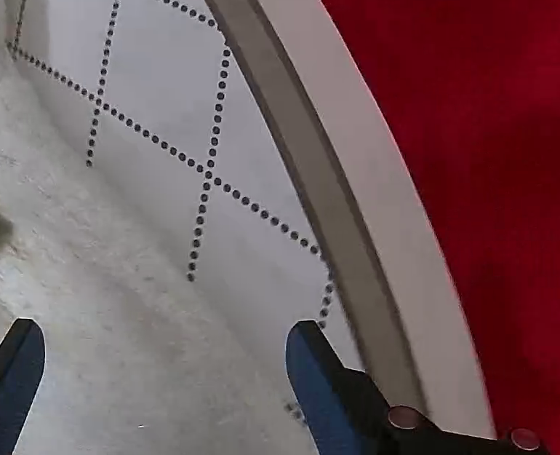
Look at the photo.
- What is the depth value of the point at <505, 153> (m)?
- 0.165 m.
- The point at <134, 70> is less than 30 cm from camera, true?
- Yes.
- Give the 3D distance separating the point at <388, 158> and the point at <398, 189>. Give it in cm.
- 1.1 cm.
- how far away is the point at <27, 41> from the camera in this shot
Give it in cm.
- 16.5 cm.
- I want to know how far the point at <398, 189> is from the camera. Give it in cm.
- 15.0 cm.
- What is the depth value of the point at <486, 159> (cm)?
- 16.6 cm.
